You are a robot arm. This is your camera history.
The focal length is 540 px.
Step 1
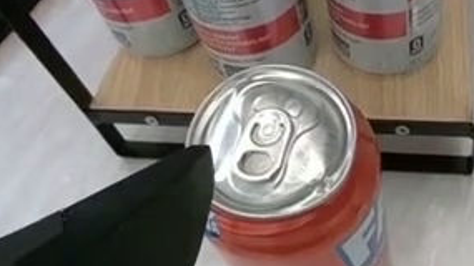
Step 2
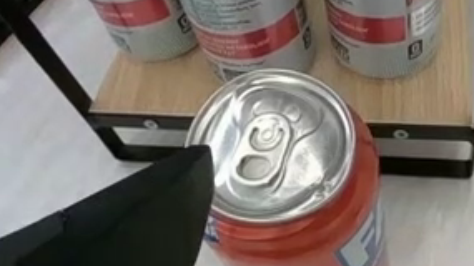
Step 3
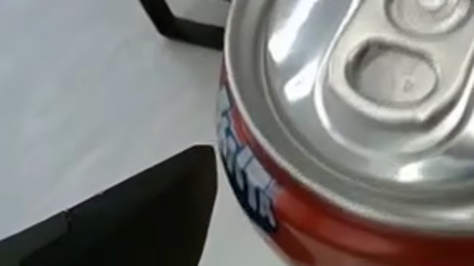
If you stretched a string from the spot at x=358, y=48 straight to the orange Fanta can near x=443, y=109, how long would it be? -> approx 1.3 centimeters
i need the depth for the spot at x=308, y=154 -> 6.5 centimeters.
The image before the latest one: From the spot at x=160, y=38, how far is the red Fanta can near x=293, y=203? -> The distance is about 16.0 centimeters.
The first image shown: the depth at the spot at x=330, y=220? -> The spot at x=330, y=220 sits about 15.7 centimeters away.
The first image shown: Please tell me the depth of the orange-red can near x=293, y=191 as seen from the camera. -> 15.5 centimeters or so.
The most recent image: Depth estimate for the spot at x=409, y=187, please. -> Somewhere near 6.0 centimeters.
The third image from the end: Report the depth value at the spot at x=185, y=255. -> 10.0 centimeters or so.
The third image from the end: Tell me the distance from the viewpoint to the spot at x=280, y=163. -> It's about 15.8 centimeters away.
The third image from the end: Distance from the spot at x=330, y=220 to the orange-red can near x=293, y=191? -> Roughly 1.4 centimeters.
